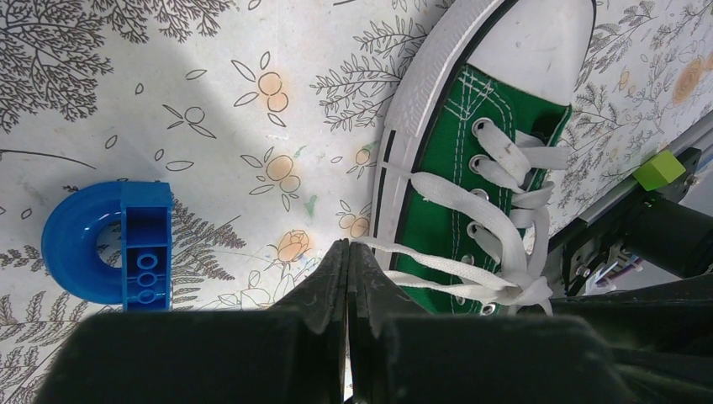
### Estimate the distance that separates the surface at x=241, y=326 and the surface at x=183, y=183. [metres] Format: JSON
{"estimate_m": 0.130}

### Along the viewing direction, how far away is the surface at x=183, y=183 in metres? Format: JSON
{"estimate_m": 0.146}

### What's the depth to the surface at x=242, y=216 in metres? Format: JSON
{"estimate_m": 0.165}

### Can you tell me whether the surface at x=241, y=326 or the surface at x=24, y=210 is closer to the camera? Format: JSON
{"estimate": "surface at x=241, y=326"}

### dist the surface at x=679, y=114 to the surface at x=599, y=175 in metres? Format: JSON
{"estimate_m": 0.114}

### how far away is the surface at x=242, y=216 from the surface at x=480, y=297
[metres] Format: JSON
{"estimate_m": 0.117}

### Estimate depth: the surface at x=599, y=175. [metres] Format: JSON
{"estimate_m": 0.316}

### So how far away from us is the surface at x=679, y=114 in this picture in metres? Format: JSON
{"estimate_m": 0.341}

